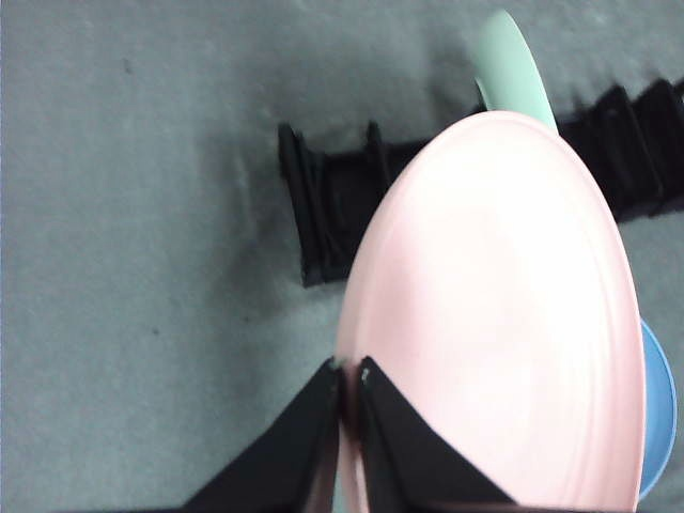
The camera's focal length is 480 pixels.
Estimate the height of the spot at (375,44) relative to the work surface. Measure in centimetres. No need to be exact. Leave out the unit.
0
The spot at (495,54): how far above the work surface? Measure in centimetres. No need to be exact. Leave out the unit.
16
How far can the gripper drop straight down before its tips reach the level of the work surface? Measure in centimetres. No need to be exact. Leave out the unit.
29
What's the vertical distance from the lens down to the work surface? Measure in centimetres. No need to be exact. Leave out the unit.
42
